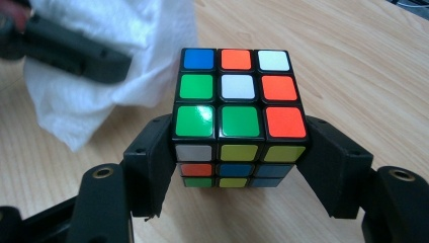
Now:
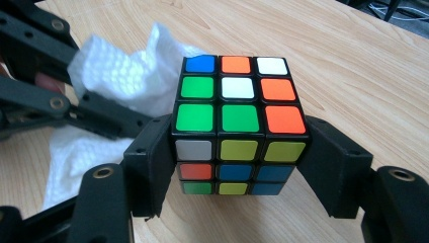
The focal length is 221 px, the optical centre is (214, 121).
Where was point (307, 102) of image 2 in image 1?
[304, 90]
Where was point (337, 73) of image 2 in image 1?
[338, 59]
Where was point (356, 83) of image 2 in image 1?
[358, 70]
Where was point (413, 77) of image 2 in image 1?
[419, 66]
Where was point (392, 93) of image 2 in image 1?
[395, 83]
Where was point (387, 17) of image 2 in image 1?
[392, 3]
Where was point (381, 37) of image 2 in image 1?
[388, 22]
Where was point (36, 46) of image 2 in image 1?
out of view
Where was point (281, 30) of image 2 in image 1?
[281, 11]
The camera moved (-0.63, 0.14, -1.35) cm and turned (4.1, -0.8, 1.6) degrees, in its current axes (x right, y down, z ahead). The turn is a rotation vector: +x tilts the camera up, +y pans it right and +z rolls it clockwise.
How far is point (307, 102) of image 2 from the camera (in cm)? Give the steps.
Match in image 1: (304, 90)
Lens distortion: small
Corrected for the turn = (304, 90) rotated by (-4.1, 0.8, -1.6) degrees = (306, 103)
Shift in x = 306 - 307 = -1 px, too small to triangulate
Estimated depth ≈ 20.8 cm
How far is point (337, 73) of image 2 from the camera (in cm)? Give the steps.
Match in image 1: (338, 59)
Lens distortion: small
Corrected for the turn = (338, 59) rotated by (-4.1, 0.8, -1.6) degrees = (338, 72)
Shift in x = 338 - 337 = 1 px, too small to triangulate
Estimated depth ≈ 23.2 cm
